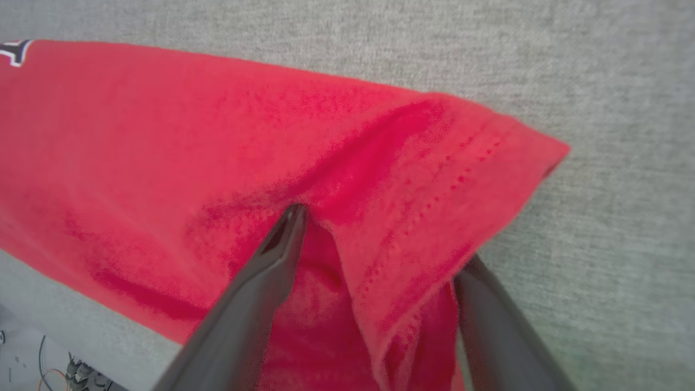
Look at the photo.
depth at the surface at column 382, row 119: 91 mm
the surface at column 579, row 10 observed depth: 74 mm
closest between the surface at column 348, row 5 and the surface at column 523, row 341: the surface at column 523, row 341
the surface at column 287, row 69 distance from lens: 107 mm
